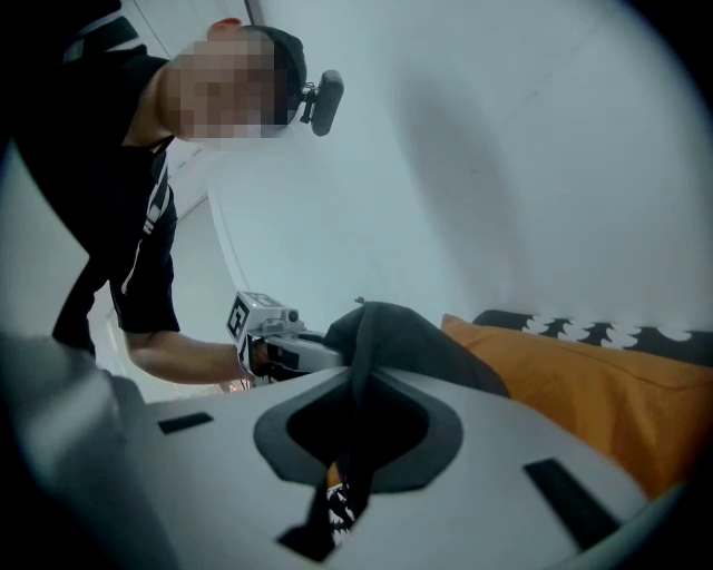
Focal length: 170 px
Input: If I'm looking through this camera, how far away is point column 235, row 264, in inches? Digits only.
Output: 45.3
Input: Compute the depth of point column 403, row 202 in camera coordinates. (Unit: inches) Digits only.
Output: 19.0
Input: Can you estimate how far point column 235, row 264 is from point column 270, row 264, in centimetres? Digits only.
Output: 30.6
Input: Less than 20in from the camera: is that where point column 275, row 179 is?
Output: no
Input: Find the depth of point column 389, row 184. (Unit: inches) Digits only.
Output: 19.9
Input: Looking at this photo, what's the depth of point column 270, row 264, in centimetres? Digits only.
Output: 117.4
